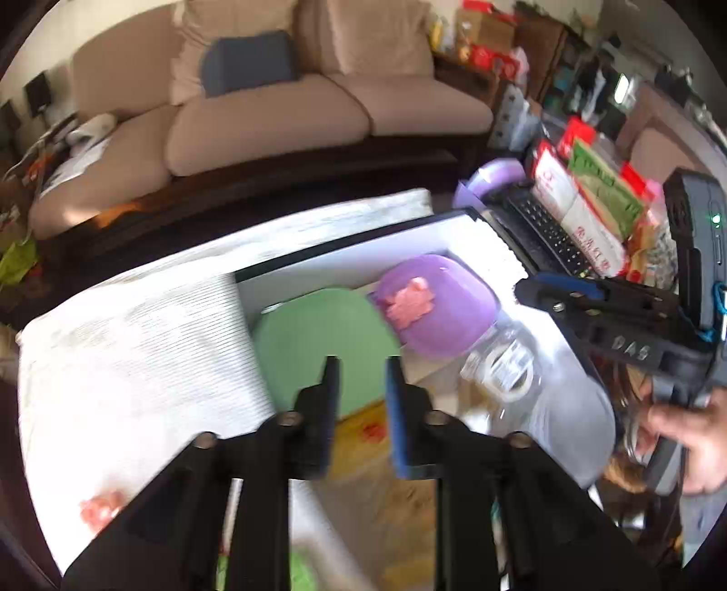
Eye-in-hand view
quick check: the point at (312, 513) or the point at (378, 146) closer to cam?
Answer:
the point at (312, 513)
Which is at a greater distance from the camera, the point at (445, 75) or the point at (568, 287)?
Answer:
the point at (445, 75)
How much distance lies between the point at (568, 287) and the point at (312, 513), point to point? Round it.
Answer:
12 inches
Guess how far the point at (448, 232) is from the lens. Round it.
Answer:
13 inches
Depth reading at the point at (395, 128)? Round it.
Answer:
34 inches
